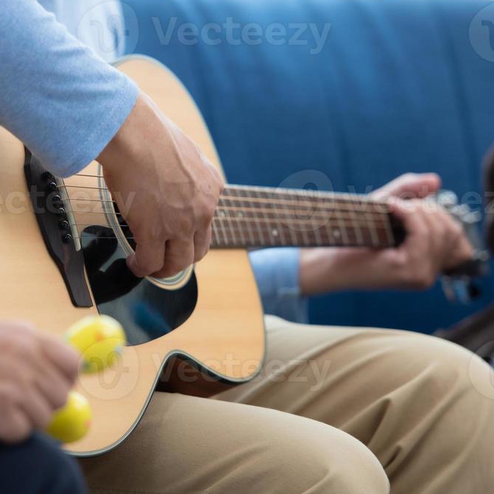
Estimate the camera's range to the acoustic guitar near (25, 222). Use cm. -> ~125.0 cm.
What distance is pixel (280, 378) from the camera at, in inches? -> ~58.5 in.
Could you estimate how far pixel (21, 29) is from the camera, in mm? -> ~1203 mm.
